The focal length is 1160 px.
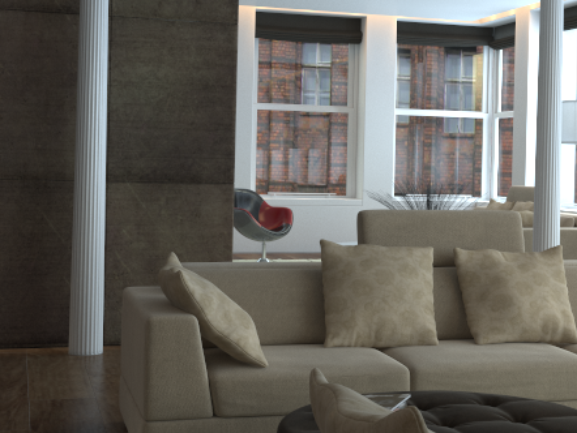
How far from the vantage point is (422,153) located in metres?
15.1

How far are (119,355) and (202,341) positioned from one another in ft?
7.35

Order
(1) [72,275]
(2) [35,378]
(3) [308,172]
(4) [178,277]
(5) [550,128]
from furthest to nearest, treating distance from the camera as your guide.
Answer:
(3) [308,172]
(5) [550,128]
(1) [72,275]
(2) [35,378]
(4) [178,277]

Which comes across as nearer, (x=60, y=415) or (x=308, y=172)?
(x=60, y=415)

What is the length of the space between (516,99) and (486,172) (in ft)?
5.91

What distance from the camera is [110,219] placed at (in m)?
7.23

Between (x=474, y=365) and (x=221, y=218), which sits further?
(x=221, y=218)

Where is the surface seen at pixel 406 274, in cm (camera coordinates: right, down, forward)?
(50, 25, 493)

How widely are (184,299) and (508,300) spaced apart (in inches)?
57.7

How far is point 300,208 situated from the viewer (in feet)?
47.4

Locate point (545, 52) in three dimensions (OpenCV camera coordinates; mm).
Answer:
(1697, -1086, 7516)

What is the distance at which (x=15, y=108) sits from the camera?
707 cm

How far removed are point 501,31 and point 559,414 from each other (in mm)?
11729

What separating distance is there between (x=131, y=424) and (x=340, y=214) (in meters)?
10.1

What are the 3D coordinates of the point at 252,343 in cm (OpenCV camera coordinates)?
(-13, 48, 441)

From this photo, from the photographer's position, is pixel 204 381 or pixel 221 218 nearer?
pixel 204 381

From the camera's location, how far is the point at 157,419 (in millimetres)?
4267

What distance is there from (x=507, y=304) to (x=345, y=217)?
9665 millimetres

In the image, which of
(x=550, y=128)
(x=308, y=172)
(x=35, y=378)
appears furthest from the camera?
(x=308, y=172)

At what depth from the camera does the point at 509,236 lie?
17.4ft

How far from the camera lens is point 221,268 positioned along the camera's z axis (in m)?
5.06

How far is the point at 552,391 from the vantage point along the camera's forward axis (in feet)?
15.1

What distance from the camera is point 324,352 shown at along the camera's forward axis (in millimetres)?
4665
